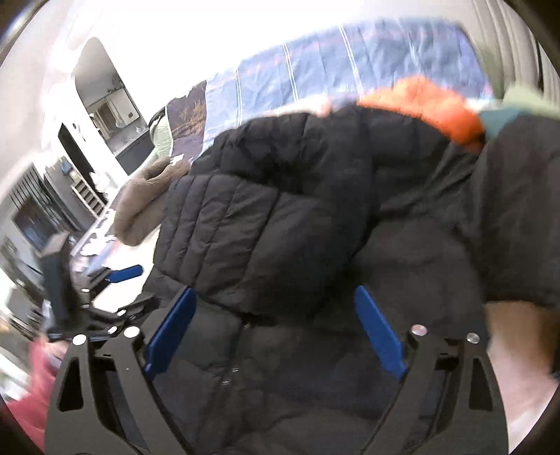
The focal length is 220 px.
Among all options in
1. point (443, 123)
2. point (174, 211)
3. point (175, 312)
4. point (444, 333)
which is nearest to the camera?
point (175, 312)

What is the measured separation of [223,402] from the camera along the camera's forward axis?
16.4 centimetres

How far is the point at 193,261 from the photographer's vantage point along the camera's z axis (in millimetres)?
263

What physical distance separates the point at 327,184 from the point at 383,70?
92.7 cm

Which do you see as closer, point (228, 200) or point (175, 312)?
point (175, 312)

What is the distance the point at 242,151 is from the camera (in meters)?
0.273

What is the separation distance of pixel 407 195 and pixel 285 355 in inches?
8.86

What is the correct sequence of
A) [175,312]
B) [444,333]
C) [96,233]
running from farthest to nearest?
1. [96,233]
2. [444,333]
3. [175,312]

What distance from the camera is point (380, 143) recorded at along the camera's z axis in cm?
23.5

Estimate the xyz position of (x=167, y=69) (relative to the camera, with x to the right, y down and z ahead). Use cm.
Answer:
(-83.3, -121.9, 118.0)

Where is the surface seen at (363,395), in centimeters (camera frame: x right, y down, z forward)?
(7.2, 13.8, 12.9)

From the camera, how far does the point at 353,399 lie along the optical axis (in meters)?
0.130

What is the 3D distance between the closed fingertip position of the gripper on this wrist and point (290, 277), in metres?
0.079

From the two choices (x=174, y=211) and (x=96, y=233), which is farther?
(x=96, y=233)

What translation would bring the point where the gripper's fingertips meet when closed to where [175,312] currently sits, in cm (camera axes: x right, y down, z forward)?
(-4.4, -0.1, -4.8)

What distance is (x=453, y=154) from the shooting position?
188 millimetres

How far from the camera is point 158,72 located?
1213 mm

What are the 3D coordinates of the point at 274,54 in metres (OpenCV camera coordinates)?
(-0.009, -0.921, 0.876)

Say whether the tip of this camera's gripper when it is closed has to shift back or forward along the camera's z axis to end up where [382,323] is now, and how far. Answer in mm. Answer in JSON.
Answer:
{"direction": "back", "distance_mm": 52}

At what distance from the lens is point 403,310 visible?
0.162 m

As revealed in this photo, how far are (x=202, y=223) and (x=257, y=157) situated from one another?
11.0cm

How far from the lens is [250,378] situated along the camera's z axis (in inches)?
7.00

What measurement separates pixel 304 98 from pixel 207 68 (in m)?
0.776

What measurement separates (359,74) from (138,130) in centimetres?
387.4

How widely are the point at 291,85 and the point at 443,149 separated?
0.938 meters

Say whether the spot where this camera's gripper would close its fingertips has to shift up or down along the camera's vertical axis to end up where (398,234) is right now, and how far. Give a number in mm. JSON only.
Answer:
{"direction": "up", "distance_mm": 30}

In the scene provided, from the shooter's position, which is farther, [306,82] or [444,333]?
[306,82]
